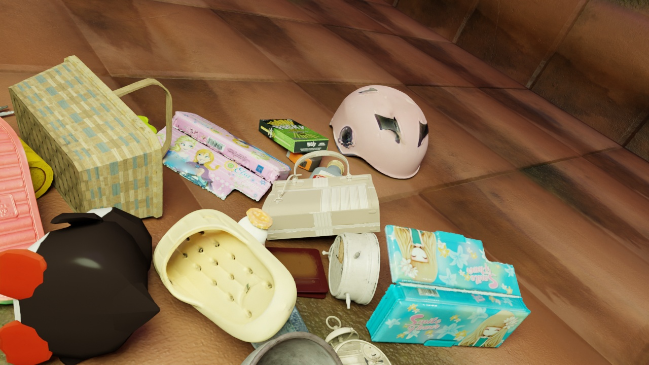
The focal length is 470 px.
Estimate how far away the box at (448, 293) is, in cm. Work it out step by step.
Opposite edges: (372, 313), (530, 313)
Real size ~ 22.4 cm
Size in pixels = 530 - 372 = 158 px
Depth = focal length * real size / size in pixels = 470 * 22.4 / 158 = 66.6 cm
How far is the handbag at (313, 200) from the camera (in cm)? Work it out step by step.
Opposite edges: (262, 205), (379, 205)
Real size ~ 19.7 cm
Size in pixels = 379 - 262 = 117 px
Depth = focal length * real size / size in pixels = 470 * 19.7 / 117 = 79.1 cm
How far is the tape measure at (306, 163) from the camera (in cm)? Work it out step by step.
Opposite edges: (286, 156), (320, 162)
Real size ~ 7.1 cm
Size in pixels = sqrt((320 - 286)**2 + (162 - 156)**2) = 35 px
Depth = focal length * real size / size in pixels = 470 * 7.1 / 35 = 95.3 cm
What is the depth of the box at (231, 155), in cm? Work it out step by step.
Opposite edges: (173, 117), (284, 179)
Real size ~ 22.8 cm
Size in pixels = sqrt((284 - 173)**2 + (179 - 117)**2) = 127 px
Depth = focal length * real size / size in pixels = 470 * 22.8 / 127 = 84.4 cm
